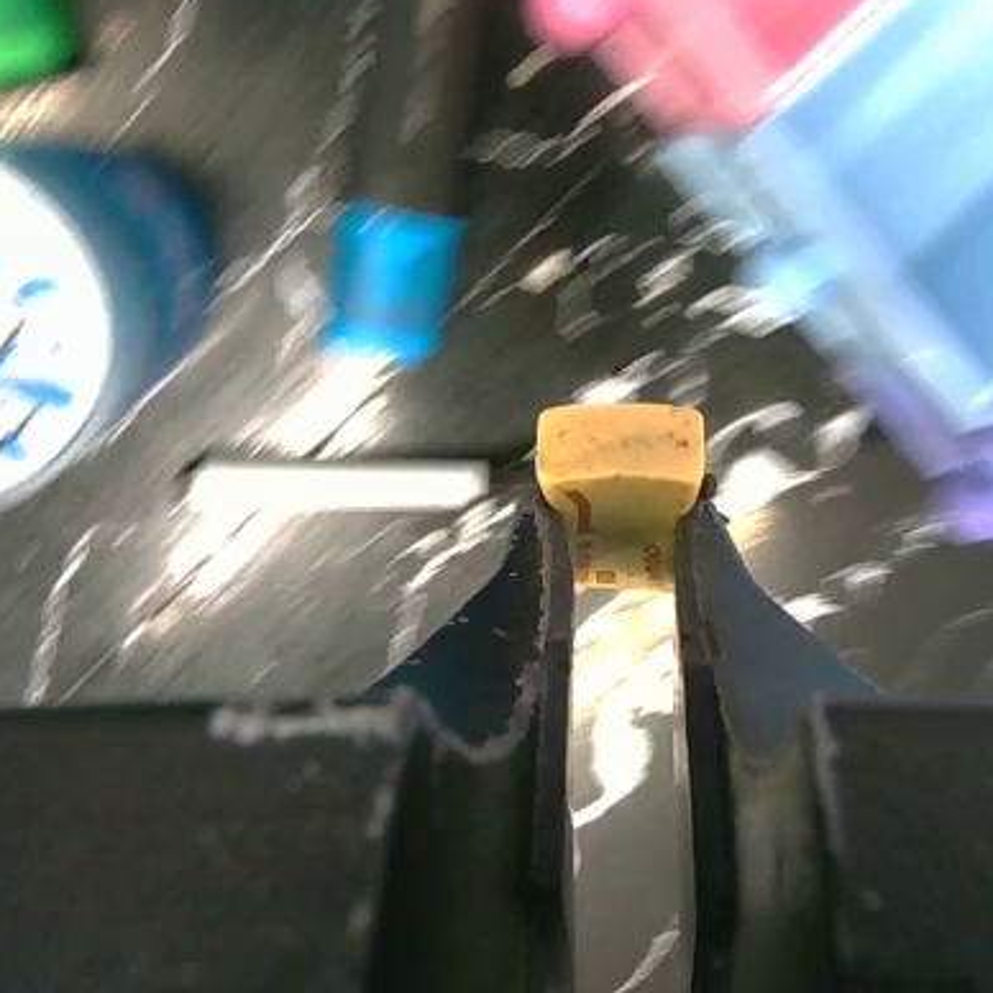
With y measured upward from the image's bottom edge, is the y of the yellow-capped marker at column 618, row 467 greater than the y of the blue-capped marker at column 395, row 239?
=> no
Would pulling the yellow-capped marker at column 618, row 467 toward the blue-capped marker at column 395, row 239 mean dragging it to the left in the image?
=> yes
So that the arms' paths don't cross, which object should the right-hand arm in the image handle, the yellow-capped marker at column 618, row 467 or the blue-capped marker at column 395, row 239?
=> the yellow-capped marker
